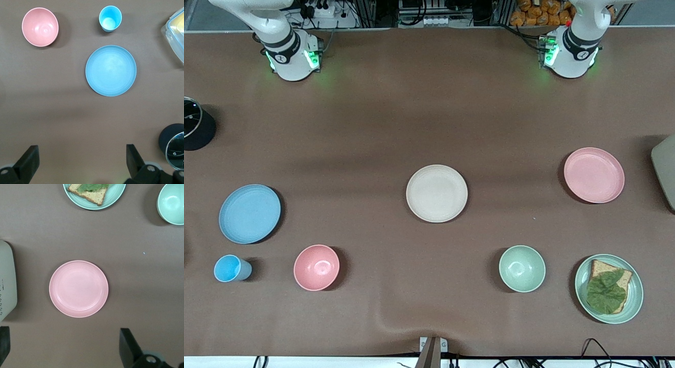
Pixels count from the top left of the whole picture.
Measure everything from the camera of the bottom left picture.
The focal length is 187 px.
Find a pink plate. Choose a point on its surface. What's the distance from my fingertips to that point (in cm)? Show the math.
Where the fingertips would meet: pixel (65, 338), depth: about 16.4 cm
Pink plate: pixel (79, 288), depth: about 64.1 cm
Forward = object depth - fingertip depth = 64.1 - 16.4 = 47.7 cm
Right of the fingertips: about 1.8 cm
Down from the fingertips: about 1.1 cm
Straight-line distance = sqrt(forward^2 + right^2 + down^2) = sqrt(47.7^2 + 1.8^2 + 1.1^2) = 47.7 cm
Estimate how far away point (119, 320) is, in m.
0.65
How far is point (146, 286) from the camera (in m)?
0.63
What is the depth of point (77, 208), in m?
0.60
